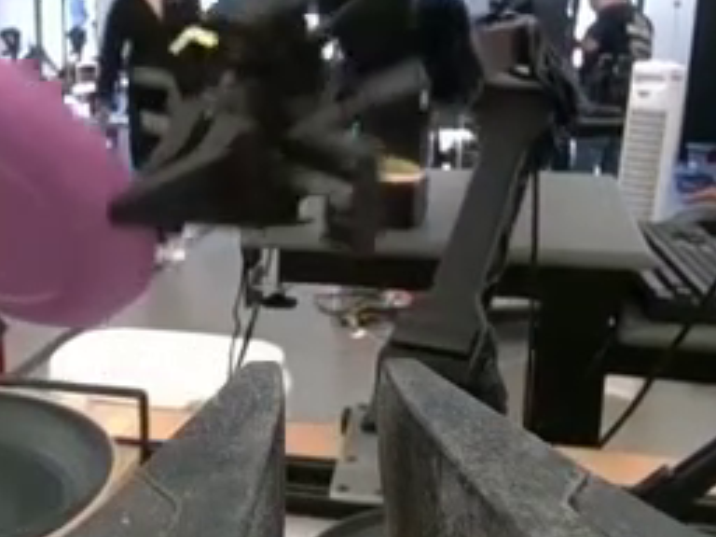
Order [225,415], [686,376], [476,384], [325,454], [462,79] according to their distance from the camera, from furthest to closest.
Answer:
[686,376] → [325,454] → [476,384] → [462,79] → [225,415]

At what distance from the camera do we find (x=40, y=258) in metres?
0.45

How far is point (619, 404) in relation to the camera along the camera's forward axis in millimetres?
1048

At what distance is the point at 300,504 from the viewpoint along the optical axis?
0.72 metres

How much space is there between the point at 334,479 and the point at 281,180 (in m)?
0.35

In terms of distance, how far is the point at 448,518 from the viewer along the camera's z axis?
0.262ft

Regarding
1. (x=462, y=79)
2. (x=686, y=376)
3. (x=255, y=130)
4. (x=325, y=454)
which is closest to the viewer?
(x=255, y=130)

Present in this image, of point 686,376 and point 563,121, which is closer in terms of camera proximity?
point 563,121

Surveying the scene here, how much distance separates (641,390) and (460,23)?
0.60 meters

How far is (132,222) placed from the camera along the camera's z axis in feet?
1.43

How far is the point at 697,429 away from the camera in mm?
1009

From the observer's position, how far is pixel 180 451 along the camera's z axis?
3.09 inches

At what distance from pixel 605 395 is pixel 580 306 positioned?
122 mm

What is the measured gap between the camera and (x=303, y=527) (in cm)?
70.0

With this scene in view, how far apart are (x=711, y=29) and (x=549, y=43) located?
5392 mm

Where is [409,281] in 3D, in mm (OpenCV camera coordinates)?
(54, 14, 1026)

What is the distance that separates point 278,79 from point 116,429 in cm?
46.5

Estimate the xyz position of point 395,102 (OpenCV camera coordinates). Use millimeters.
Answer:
(19, -92, 504)

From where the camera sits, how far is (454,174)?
4.011ft

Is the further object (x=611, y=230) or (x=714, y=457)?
(x=611, y=230)

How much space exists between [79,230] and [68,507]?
13.7 centimetres

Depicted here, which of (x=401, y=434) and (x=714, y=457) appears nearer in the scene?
(x=401, y=434)

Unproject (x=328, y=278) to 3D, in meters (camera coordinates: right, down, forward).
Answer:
(-0.037, 0.011, 1.057)
